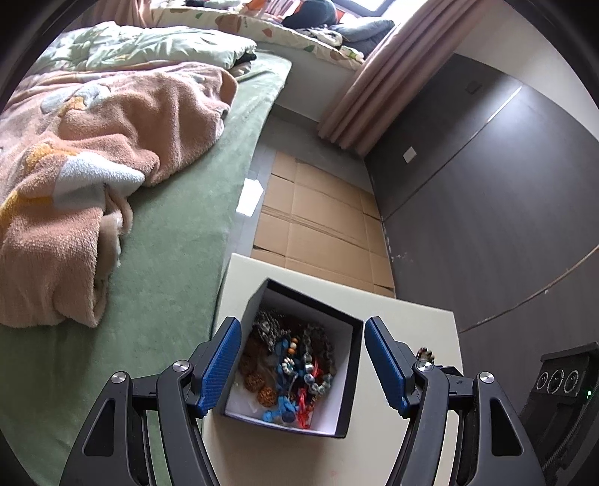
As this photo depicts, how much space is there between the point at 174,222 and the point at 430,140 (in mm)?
1305

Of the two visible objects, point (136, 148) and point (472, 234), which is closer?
point (136, 148)

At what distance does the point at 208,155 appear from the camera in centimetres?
30.9

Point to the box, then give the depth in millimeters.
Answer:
(350,368), 189 millimeters

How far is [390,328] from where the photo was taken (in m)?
0.305

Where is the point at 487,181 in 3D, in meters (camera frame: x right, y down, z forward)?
(0.744, -0.312, 0.657)

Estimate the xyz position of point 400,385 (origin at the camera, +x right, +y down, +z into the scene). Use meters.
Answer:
(0.036, 0.045, 0.068)

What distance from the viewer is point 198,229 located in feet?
0.806

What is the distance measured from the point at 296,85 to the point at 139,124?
1.397 metres

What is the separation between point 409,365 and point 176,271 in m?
0.217

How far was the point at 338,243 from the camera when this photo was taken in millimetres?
1016

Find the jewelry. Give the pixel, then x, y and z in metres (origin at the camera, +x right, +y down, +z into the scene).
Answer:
(296, 365), at (-0.004, 0.090, 0.183)

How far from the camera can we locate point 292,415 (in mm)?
158

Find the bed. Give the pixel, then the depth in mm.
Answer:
(180, 262), 216 mm

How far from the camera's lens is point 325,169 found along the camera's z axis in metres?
1.298

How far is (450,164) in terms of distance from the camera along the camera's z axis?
0.856 m

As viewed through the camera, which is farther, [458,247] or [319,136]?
[319,136]

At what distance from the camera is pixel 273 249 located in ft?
2.777

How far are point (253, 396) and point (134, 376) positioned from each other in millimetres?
109

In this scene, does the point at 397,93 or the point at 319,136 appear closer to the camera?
the point at 397,93
